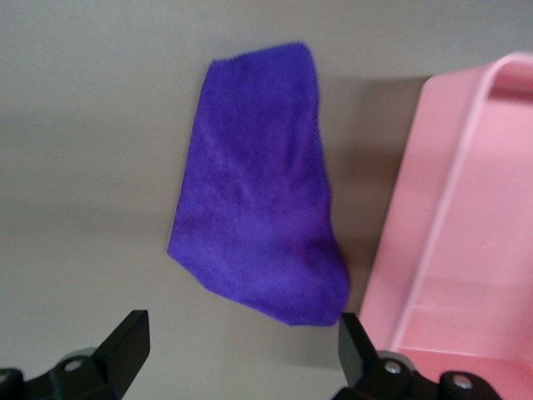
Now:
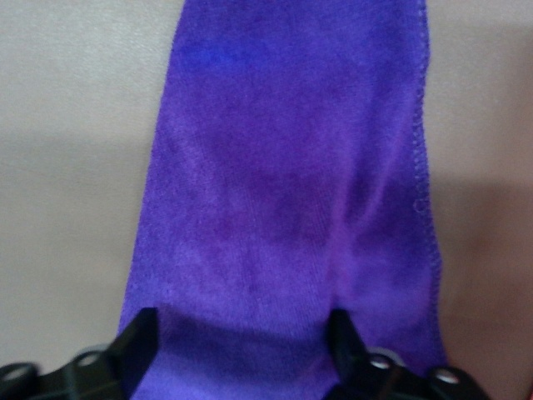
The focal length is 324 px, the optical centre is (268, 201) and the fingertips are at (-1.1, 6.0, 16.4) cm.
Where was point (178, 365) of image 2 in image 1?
[204, 241]
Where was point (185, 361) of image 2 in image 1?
[207, 239]
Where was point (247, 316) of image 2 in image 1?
[237, 216]
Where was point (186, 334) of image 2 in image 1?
[208, 226]
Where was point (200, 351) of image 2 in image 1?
[215, 234]
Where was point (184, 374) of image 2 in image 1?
[207, 246]
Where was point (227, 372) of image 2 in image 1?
[228, 244]
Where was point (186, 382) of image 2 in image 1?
[208, 251]
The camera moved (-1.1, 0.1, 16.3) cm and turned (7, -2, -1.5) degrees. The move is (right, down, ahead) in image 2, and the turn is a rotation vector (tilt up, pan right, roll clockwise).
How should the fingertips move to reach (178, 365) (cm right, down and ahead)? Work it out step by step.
Same point in image 1: (204, 241)
Lens distortion: small
With the camera's turn undone = (204, 241) rotated by (-7, 2, 1.5) degrees = (213, 280)
Disparity in y = 280 - 365 = -85 px
Pixels from centre = 280 - 201 = 79 px
Depth = (focal length * move down - pixels from centre * move ahead) / disparity = (324 * 0.1 - 79 * 16.3) / (-85) = (32.4 - 1287.7) / (-85) = -1255.3 / (-85) = 14.8 cm
Right of the camera = (x - centre x) * depth / focal length = (178 - 268) * 14.8 / 324 = -4.1 cm
Down from the camera = (y - centre y) * depth / focal length = (365 - 201) * 14.8 / 324 = 7.5 cm
From the fingertips = (right, down, depth) - fingertips = (-4.1, 7.5, 14.8) - (-1.1, 6.0, 16.4) = (-3.0, 1.5, -1.6) cm
Is that point where the fingertips would close? maybe
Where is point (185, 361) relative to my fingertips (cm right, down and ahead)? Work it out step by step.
Same point in image 1: (207, 239)
Lens distortion: small
With the camera's turn undone = (207, 239) rotated by (-7, 2, 1.5) degrees = (216, 278)
Disparity in y = 278 - 361 = -83 px
Pixels from centre = 278 - 201 = 77 px
Depth = (focal length * move down - pixels from centre * move ahead) / disparity = (324 * 0.1 - 77 * 16.3) / (-83) = (32.4 - 1255.1) / (-83) = -1222.7 / (-83) = 14.7 cm
Right of the camera = (x - centre x) * depth / focal length = (185 - 268) * 14.7 / 324 = -3.8 cm
Down from the camera = (y - centre y) * depth / focal length = (361 - 201) * 14.7 / 324 = 7.3 cm
From the fingertips = (right, down, depth) - fingertips = (-3.8, 7.3, 14.7) - (-1.1, 6.0, 16.4) = (-2.7, 1.3, -1.7) cm
Is that point where the fingertips would close? maybe
